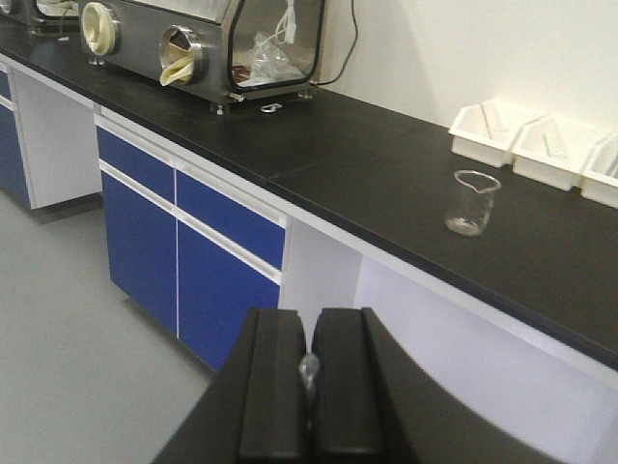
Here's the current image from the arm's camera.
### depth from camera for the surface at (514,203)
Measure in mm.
Looks like 965 mm.

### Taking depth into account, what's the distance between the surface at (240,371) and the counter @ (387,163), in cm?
Around 102.8 cm, point to point.

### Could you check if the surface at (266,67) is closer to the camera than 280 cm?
yes

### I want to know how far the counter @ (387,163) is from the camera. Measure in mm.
Roughly 1091 mm.

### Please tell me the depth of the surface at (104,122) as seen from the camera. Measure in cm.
Maybe 137.2 cm.

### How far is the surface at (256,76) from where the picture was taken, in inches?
53.9 in or so.

